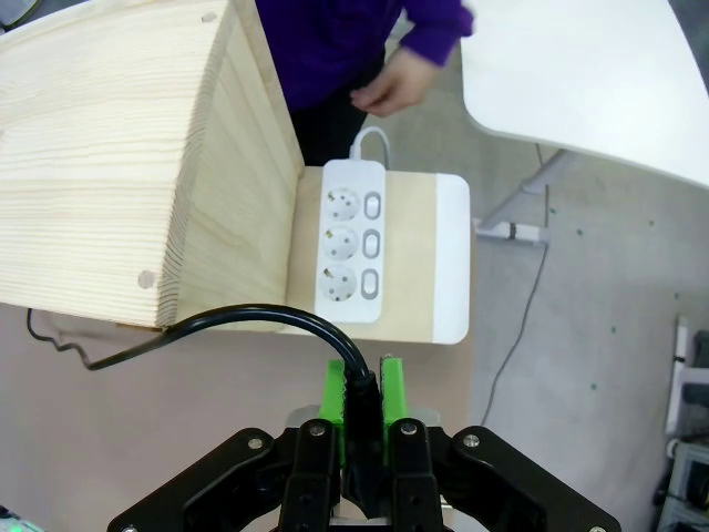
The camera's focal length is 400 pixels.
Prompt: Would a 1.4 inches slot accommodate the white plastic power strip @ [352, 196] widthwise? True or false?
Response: false

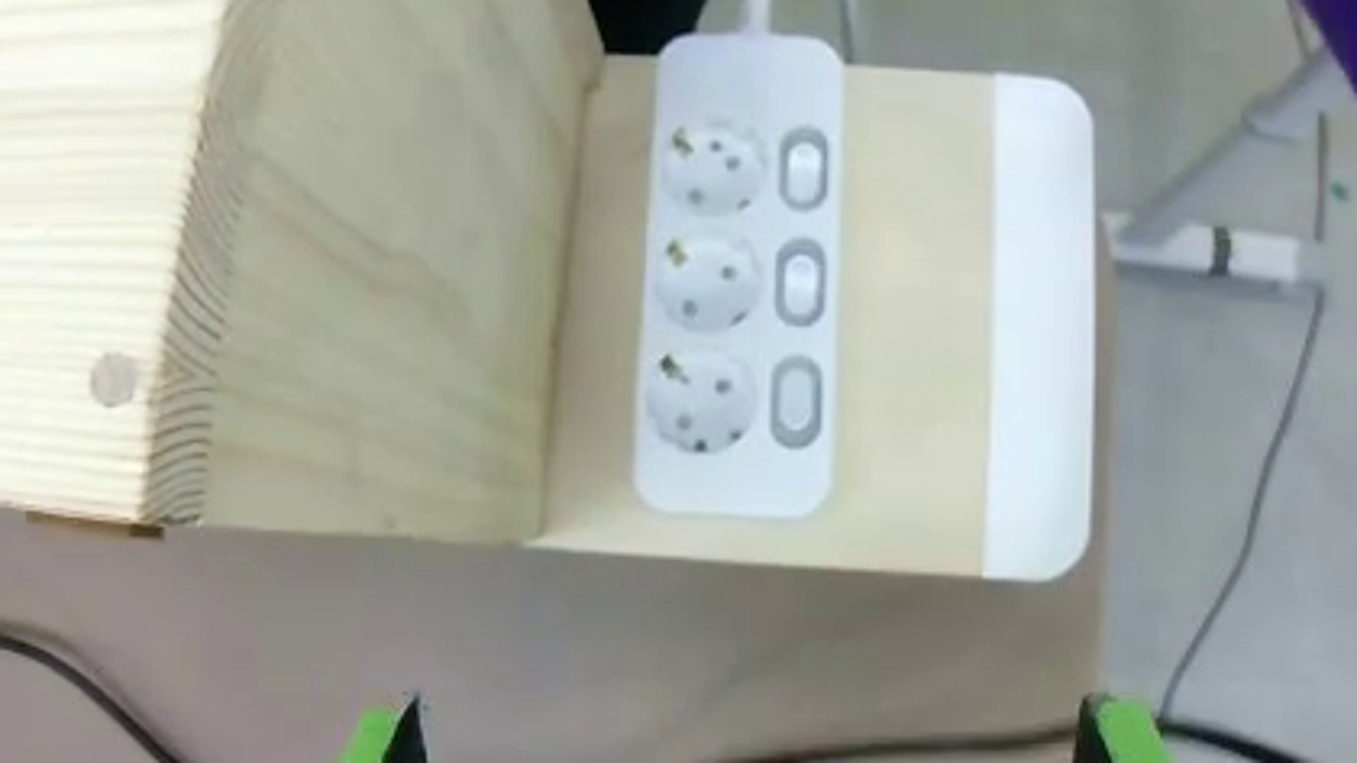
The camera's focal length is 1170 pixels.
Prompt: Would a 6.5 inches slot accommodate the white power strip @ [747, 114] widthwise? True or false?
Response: true

